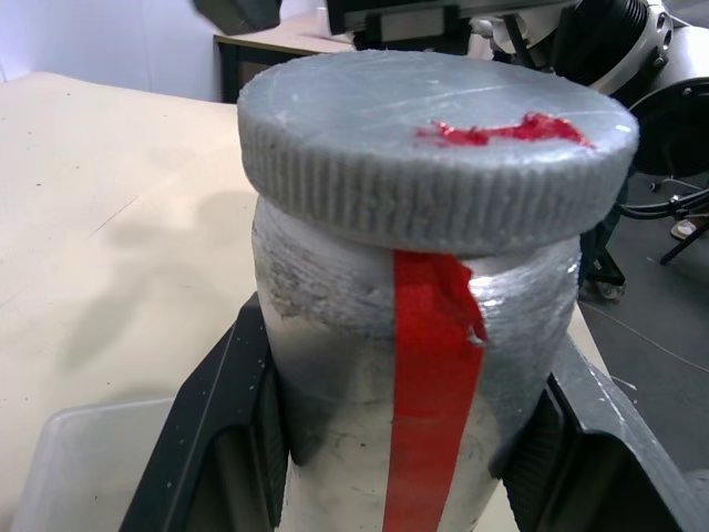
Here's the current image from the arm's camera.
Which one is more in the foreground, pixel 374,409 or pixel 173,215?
Looking at pixel 374,409 and pixel 173,215, what sits nearer the lens is pixel 374,409.
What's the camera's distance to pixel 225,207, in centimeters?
From where the picture was taken, pixel 225,207 is about 39.8 centimeters away.
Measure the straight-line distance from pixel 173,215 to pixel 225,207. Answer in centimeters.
A straight line from pixel 173,215 to pixel 225,207 would be 4.5 centimeters long.
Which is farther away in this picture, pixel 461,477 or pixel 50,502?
In this photo, of pixel 461,477 and pixel 50,502, the more distant one is pixel 50,502.
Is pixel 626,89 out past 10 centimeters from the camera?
Yes.
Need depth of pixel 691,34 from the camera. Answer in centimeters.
Along the camera's viewing axis, pixel 691,34 is 24.2 centimeters out.
